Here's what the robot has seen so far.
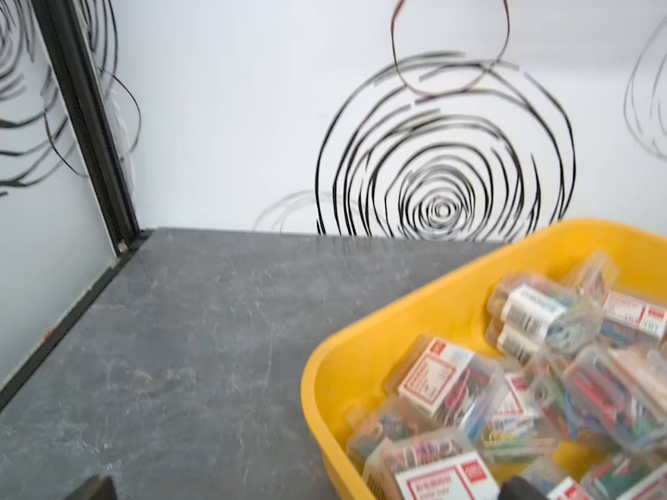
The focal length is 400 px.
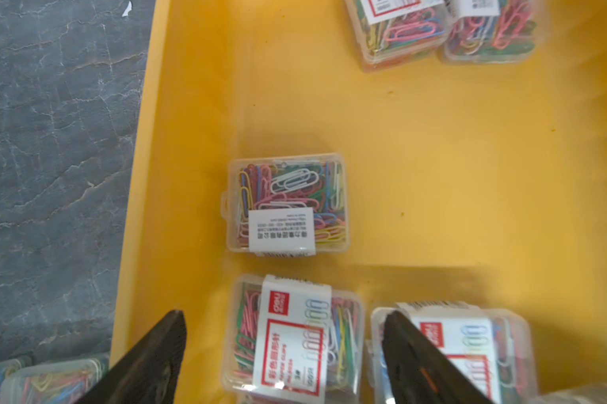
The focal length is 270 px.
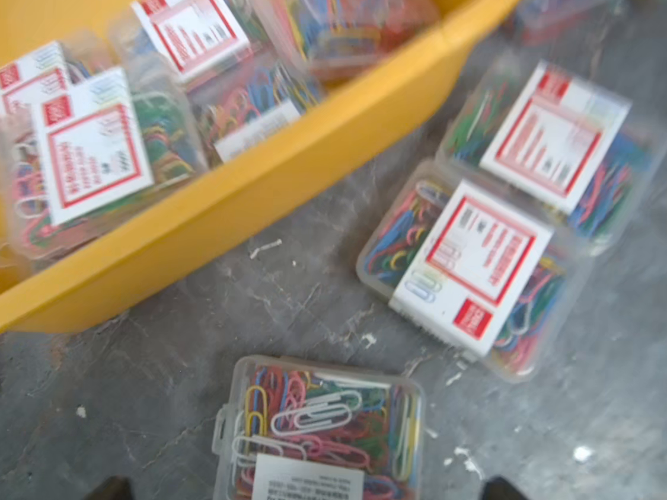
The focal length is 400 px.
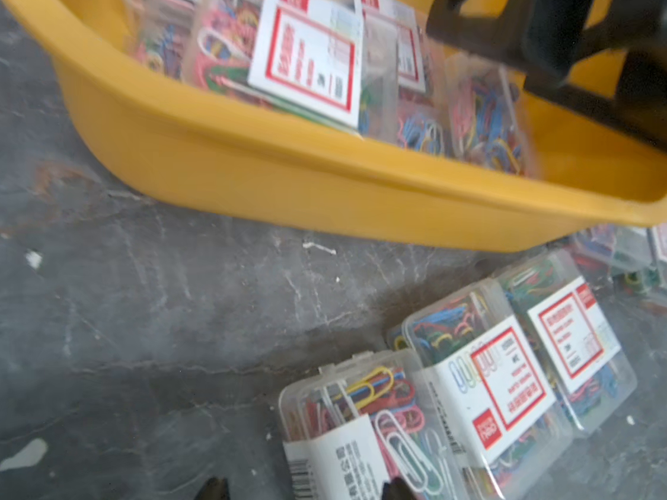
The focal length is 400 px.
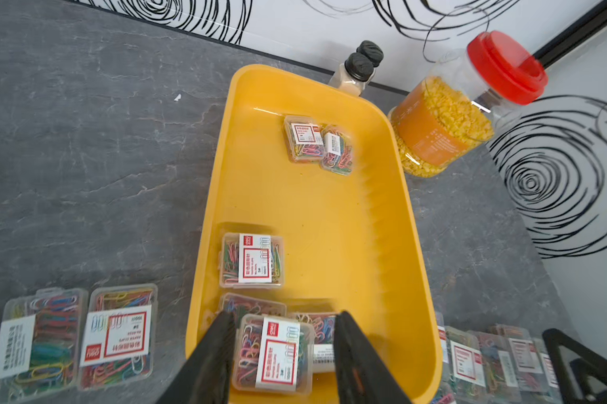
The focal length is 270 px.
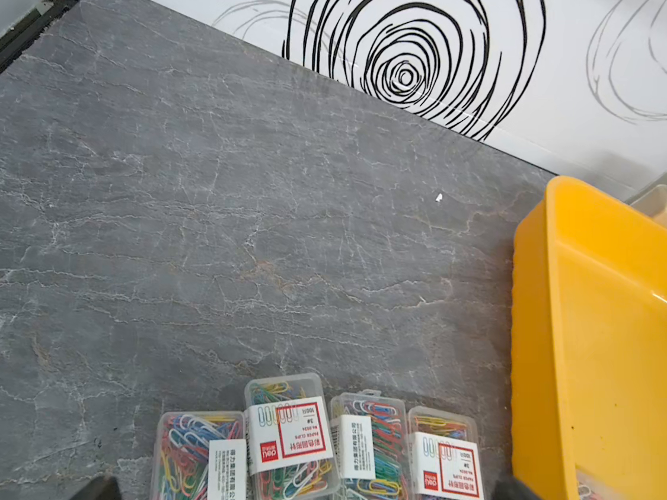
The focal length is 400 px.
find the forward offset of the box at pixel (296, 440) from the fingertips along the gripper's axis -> about 110mm
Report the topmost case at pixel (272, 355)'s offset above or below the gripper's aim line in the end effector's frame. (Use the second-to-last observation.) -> down by 149mm
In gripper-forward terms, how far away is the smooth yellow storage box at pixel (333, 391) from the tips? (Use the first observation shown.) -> about 139mm
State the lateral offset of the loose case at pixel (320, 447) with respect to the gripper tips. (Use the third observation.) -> right by 4mm
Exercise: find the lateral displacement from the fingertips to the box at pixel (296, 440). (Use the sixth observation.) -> left by 6mm
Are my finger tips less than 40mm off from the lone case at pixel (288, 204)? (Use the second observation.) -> no
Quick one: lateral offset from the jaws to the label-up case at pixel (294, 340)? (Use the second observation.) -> right by 5mm
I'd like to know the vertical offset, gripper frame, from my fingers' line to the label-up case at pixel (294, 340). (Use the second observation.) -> down by 42mm
